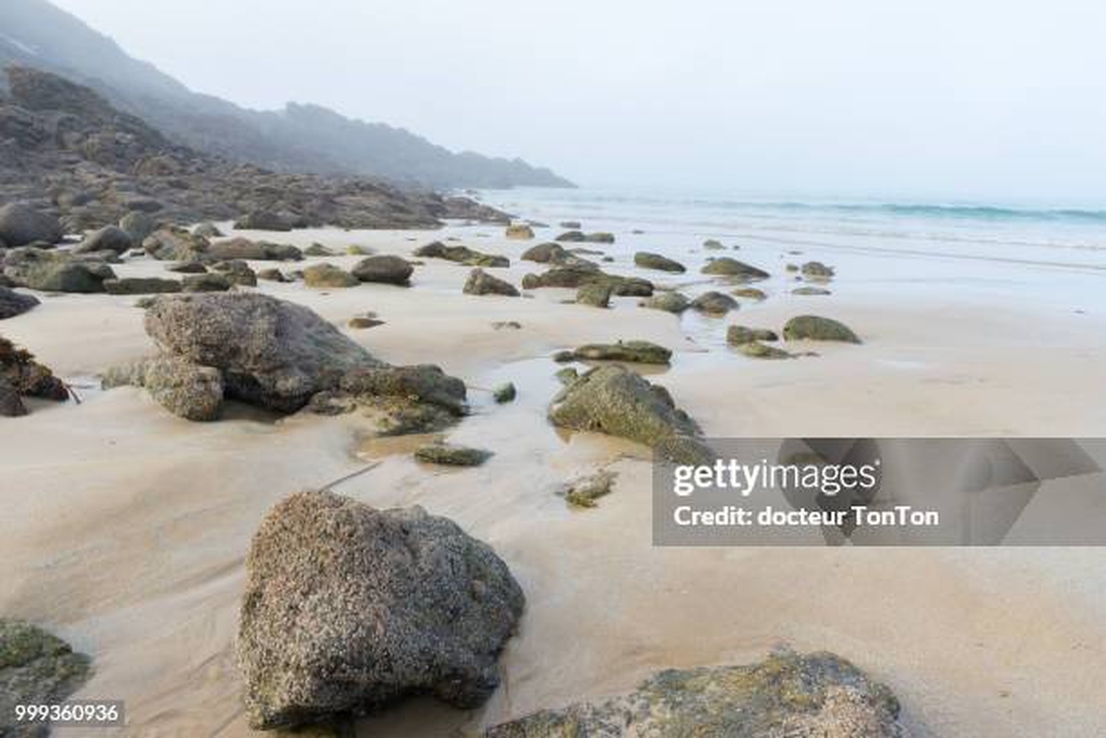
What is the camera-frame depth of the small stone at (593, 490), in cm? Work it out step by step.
Opposite edges: (566, 501), (616, 474)
Actual size parallel to the image plane ≈ 29.9 cm
Size in the image = √((616 - 566)² + (501 - 474)²) = 57 px
Focal length ≈ 770 px
Depth = focal length × actual size / size in the image = 770 × 29.9 / 57 = 403.9 cm
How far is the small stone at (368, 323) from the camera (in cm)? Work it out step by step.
Opposite edges: (347, 322), (384, 322)
Actual size parallel to the image plane ≈ 37.1 cm
Size in the image = 384 - 347 = 37 px
Depth = focal length × actual size / size in the image = 770 × 37.1 / 37 = 772.1 cm
